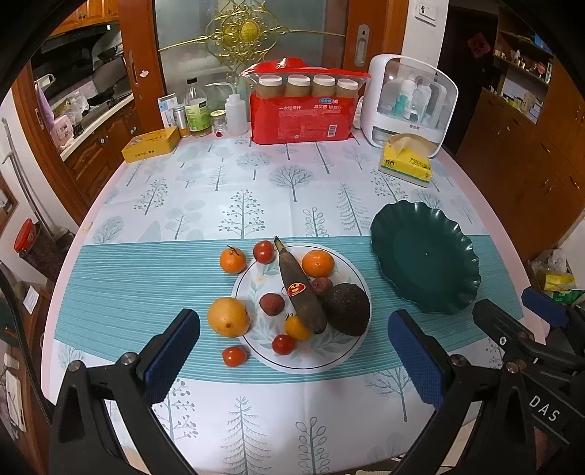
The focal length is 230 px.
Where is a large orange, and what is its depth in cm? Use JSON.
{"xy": [317, 262], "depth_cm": 31.2}
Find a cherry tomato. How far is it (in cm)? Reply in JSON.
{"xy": [283, 344], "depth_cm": 25.7}
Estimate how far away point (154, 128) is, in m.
0.625
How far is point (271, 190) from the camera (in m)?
0.448
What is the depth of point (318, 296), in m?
0.288
